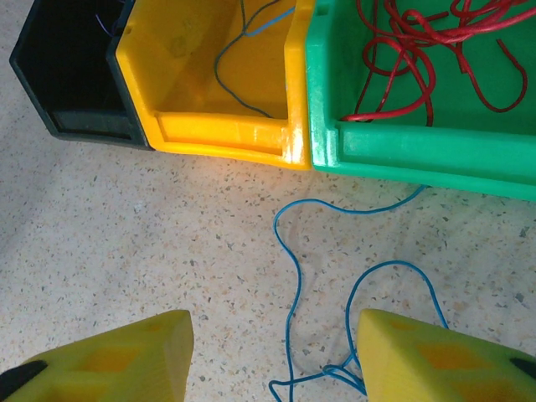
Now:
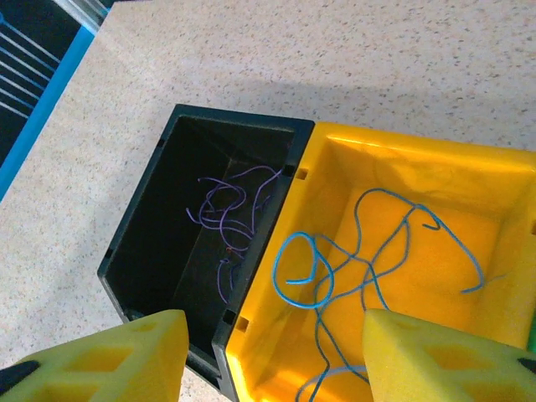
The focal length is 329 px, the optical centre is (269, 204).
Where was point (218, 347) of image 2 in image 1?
[111, 56]
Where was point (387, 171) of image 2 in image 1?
out of view
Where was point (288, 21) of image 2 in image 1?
out of view
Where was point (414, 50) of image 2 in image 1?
out of view
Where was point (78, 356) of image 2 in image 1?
on the gripper
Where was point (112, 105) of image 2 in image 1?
out of view
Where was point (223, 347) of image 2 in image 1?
[114, 53]
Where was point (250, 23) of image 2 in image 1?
out of view
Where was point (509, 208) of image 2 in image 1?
out of view
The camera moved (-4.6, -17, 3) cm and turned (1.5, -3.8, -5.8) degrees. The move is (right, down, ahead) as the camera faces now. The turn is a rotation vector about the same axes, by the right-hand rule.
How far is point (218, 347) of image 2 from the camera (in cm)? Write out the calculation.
Match in image 1: (111, 56)
Lens distortion: small
Without the rotation = (111, 56) rotated by (-1.5, 3.8, 5.8) degrees = (153, 57)
Parallax in y = 57 − 347 = -290 px
Pixels from centre = 57 − 204 = -147 px
Depth = (focal length × move down − pixels from centre × move ahead) ÷ parallax = (329 × (-17) − (-147) × 3) ÷ (-290) = (-5593 − (-441)) ÷ (-290) = -5152 ÷ (-290) = 17.8 cm
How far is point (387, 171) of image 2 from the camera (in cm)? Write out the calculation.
Match in image 1: out of view, so can't triangulate
Depth by eye ≈ 19.9 cm
